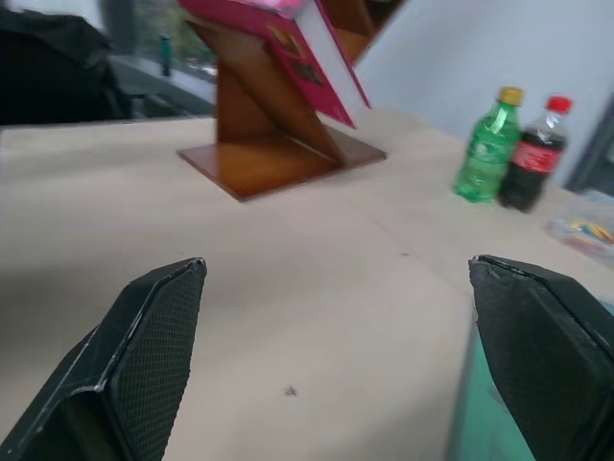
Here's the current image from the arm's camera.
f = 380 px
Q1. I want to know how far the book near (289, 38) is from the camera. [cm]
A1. The depth is 36.3 centimetres.

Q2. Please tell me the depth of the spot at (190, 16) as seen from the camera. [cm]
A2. Roughly 45.9 centimetres from the viewpoint.

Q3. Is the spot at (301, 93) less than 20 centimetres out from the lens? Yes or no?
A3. No

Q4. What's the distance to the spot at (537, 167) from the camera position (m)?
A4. 0.494 metres, roughly.

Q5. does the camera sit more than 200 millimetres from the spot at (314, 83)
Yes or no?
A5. Yes

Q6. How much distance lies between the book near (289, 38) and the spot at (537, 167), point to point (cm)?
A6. That's roughly 36.5 centimetres.

